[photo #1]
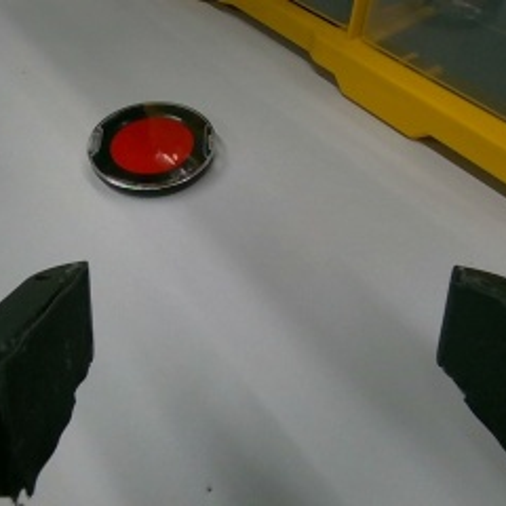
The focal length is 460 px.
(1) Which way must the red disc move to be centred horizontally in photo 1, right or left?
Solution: right
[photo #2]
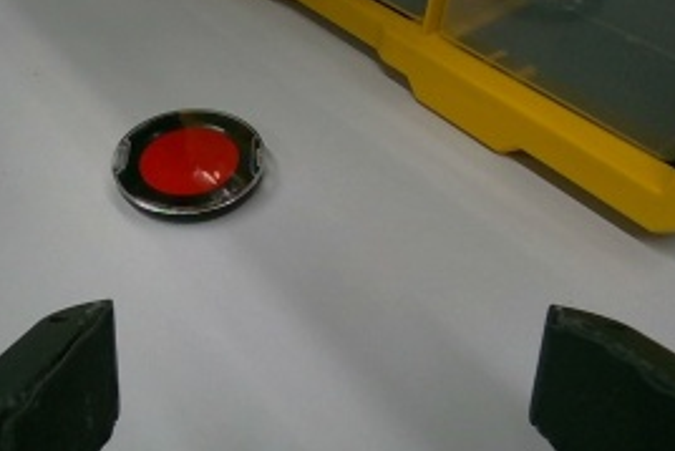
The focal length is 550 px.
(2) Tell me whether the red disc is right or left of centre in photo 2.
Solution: left
